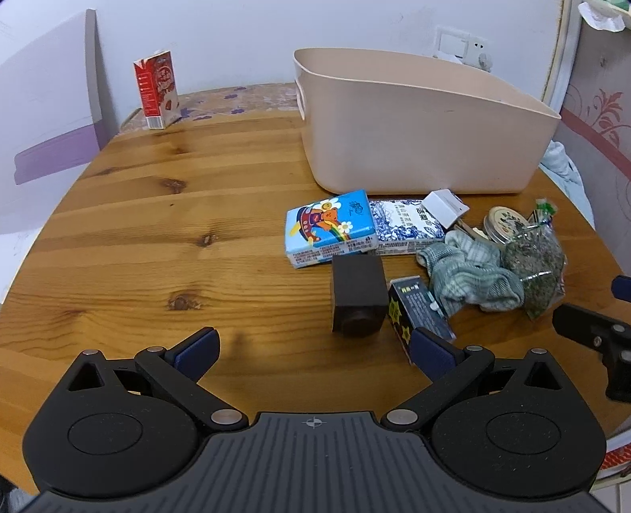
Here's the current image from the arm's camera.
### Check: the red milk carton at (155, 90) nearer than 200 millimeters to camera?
Nope.

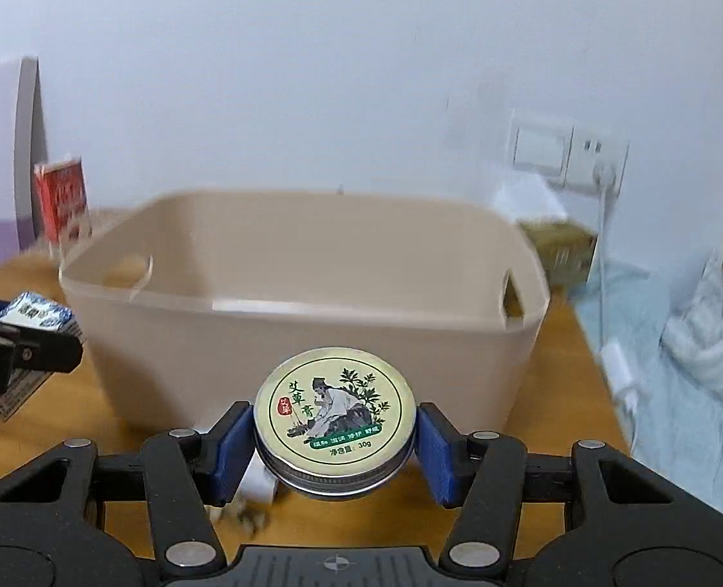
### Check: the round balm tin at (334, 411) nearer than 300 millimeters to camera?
Yep.

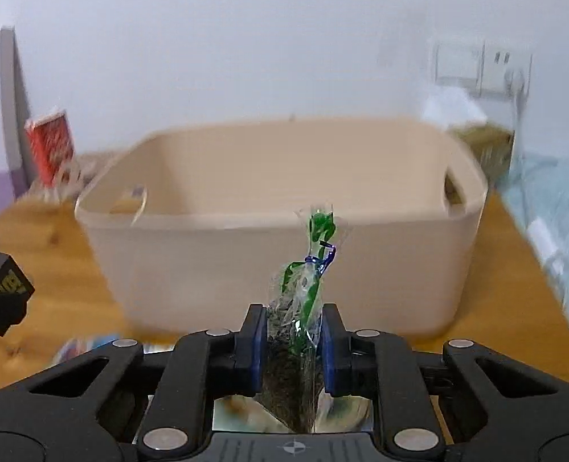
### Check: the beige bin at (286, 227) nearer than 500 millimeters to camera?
Yep.

